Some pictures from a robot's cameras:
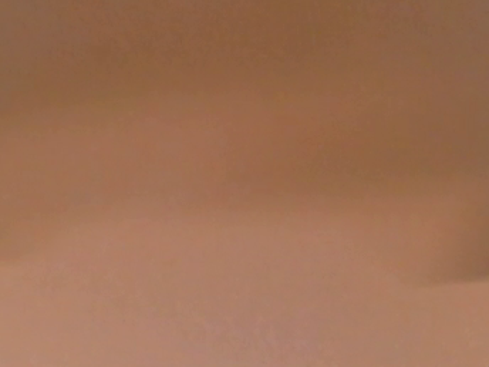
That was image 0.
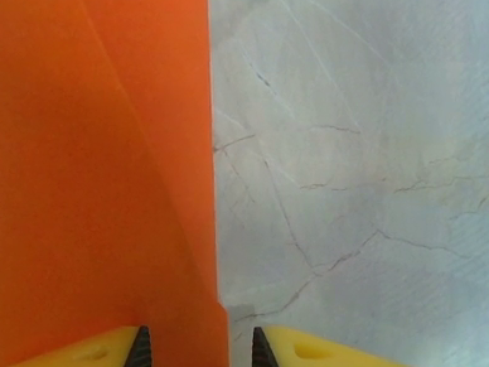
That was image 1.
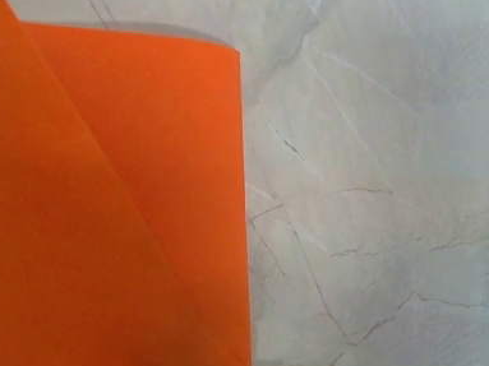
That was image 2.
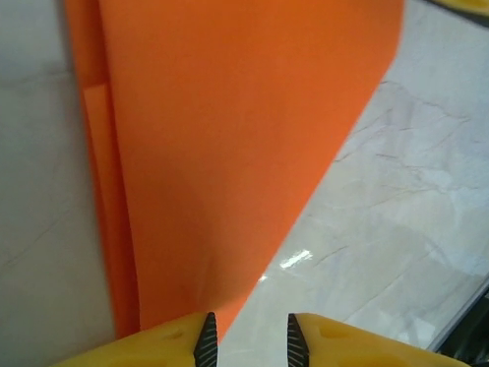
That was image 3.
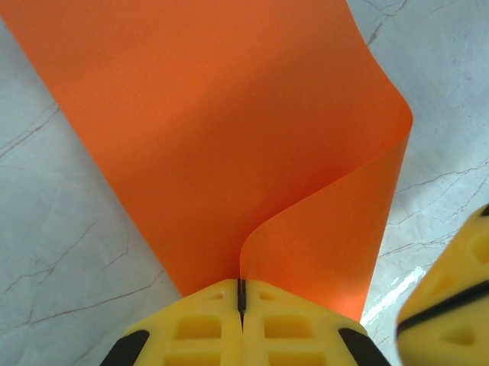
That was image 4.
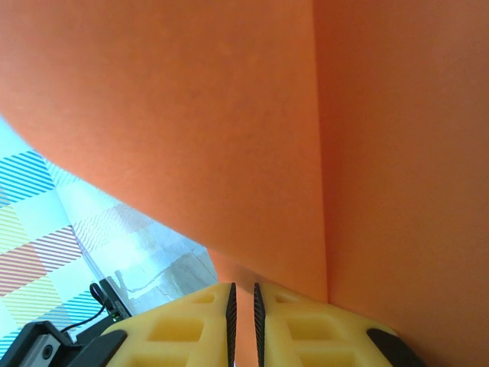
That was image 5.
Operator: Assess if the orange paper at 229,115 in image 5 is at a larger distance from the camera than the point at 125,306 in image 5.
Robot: No.
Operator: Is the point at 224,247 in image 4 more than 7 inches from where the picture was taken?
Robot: No.
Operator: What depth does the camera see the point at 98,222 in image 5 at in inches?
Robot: Approximately 12.5 inches.
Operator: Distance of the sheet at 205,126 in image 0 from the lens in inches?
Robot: Approximately 3.9 inches.
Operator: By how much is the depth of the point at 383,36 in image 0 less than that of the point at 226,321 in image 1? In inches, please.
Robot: 0.8 inches.
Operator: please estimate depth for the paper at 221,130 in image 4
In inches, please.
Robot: Approximately 3.5 inches.
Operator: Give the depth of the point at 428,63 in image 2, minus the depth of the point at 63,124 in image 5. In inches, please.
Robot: 3.7 inches.
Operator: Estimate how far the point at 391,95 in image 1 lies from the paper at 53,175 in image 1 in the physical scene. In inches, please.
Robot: Approximately 4.8 inches.
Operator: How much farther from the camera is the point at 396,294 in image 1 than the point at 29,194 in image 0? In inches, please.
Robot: 3.3 inches.
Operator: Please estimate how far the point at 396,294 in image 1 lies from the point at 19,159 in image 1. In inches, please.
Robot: Approximately 5.9 inches.
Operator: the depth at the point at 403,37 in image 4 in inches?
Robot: Approximately 4.4 inches.
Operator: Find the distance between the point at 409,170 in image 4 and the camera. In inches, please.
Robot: Approximately 4.6 inches.
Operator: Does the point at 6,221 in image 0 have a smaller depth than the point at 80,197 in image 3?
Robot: No.
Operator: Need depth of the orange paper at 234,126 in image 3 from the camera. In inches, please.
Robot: Approximately 3.4 inches.
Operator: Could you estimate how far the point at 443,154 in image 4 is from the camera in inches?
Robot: Approximately 4.8 inches.
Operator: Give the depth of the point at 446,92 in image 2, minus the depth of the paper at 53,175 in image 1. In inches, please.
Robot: 3.5 inches.
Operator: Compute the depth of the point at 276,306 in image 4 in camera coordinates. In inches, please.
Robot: Approximately 2.9 inches.
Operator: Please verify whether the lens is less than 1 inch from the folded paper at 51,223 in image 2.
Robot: No.
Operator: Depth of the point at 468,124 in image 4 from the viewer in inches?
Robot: Approximately 5.0 inches.
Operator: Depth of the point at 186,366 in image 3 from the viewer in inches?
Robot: Approximately 2.6 inches.
